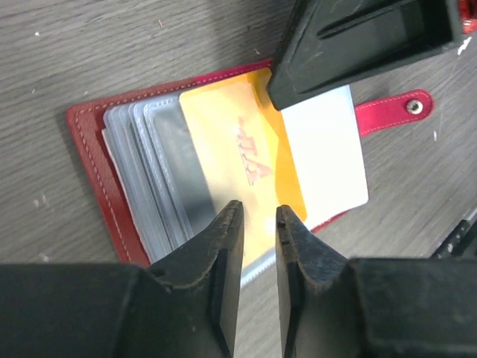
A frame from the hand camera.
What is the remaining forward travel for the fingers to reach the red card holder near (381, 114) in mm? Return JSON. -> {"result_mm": 95}
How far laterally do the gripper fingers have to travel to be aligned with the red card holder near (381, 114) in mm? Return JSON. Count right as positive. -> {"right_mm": 83}
